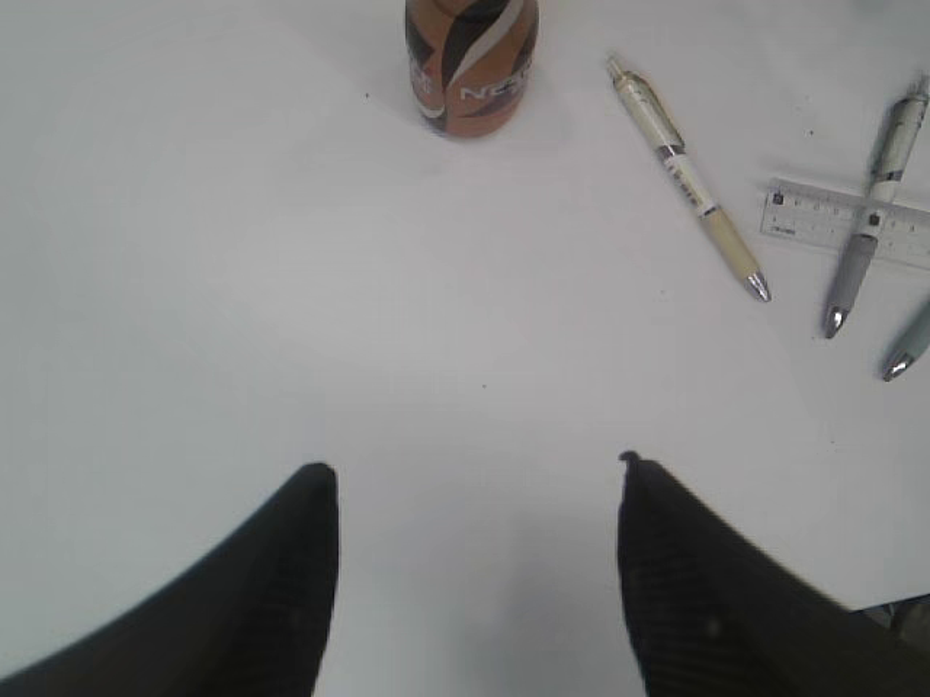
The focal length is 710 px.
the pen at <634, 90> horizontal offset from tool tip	right: 8.2 cm
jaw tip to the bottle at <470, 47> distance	21.3 cm
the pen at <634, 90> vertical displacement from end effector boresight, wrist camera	up: 5.3 cm
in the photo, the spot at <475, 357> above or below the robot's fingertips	above
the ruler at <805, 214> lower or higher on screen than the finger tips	higher
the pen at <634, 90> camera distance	36.9 cm
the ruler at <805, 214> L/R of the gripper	right
